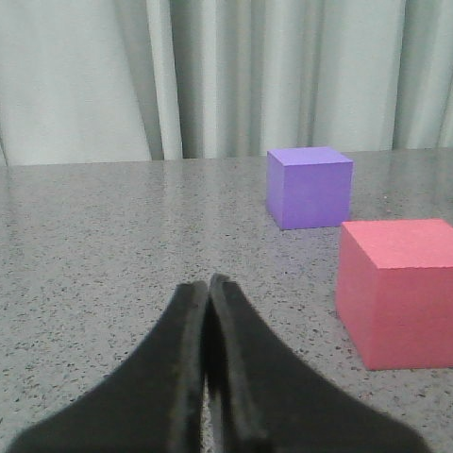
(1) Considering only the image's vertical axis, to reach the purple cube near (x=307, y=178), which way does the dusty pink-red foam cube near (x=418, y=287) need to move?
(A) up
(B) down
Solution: A
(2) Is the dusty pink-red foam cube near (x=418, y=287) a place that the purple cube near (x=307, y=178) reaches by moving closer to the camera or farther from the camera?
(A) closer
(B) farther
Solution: A
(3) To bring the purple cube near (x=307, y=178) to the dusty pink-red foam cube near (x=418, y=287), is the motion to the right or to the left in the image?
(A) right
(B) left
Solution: A
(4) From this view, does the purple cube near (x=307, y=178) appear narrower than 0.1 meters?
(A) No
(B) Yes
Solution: B
